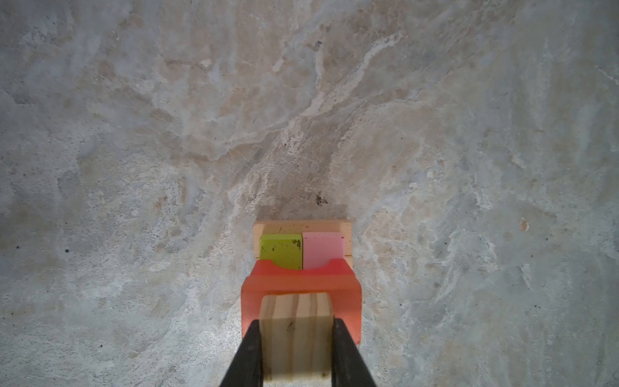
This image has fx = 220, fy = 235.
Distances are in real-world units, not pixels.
Euclidean distance pixel (502, 22) to pixel (309, 36) - 5.9 inches
pixel (371, 359) observed depth - 7.6 inches
pixel (181, 162) depth from viewpoint - 6.7 inches
